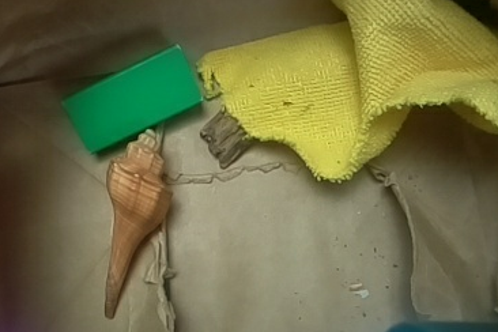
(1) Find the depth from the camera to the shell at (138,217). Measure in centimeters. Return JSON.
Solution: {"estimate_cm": 19.5}
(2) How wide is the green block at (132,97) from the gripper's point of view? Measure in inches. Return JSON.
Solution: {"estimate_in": 1.1}
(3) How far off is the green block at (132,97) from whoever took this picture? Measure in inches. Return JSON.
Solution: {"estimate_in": 8.2}
